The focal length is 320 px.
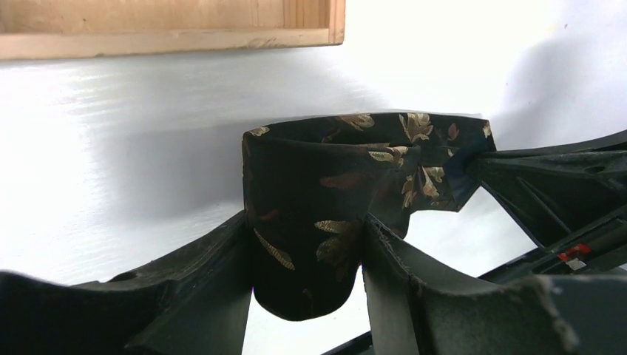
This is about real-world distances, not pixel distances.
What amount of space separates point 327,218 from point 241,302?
4.4cm

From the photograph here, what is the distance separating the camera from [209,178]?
0.170 meters

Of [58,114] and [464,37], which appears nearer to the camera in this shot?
[58,114]

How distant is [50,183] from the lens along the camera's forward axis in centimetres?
13.8

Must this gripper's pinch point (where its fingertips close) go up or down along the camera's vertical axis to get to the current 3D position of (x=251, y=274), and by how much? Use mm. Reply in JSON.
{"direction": "down", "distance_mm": 21}

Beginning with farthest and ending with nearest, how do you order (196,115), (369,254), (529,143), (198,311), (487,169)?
(529,143)
(487,169)
(196,115)
(369,254)
(198,311)

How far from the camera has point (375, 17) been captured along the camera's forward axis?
0.176 metres

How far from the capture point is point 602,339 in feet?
0.096

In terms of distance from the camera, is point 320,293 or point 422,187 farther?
point 422,187

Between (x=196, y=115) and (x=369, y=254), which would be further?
(x=196, y=115)

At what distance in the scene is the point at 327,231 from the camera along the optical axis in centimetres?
11.4

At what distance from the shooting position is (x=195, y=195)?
170mm

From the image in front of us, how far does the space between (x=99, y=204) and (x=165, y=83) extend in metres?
0.065

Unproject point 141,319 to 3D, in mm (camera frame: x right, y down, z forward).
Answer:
(-30, 23, 54)

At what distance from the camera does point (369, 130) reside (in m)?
0.186

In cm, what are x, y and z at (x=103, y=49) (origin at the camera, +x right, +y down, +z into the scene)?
(-6.1, -3.7, 9.0)

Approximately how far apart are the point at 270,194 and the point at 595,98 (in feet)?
1.205

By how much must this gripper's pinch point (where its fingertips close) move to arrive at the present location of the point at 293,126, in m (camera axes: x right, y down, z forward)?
(-0.008, -0.044, 0.011)

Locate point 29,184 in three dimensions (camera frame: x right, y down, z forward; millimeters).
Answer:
(-122, 1, 135)

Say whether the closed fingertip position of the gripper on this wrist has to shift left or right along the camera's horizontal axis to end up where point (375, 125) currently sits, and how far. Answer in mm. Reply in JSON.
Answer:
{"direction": "right", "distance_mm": 38}

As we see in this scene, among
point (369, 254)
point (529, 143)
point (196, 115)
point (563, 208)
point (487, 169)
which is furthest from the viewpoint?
point (529, 143)

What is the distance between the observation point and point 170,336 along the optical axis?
0.063m

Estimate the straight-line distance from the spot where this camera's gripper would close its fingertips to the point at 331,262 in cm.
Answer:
3.5

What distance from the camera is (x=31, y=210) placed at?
13.9cm

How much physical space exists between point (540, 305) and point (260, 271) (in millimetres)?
107

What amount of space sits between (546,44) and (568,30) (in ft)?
0.083

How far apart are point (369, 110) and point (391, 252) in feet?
0.410
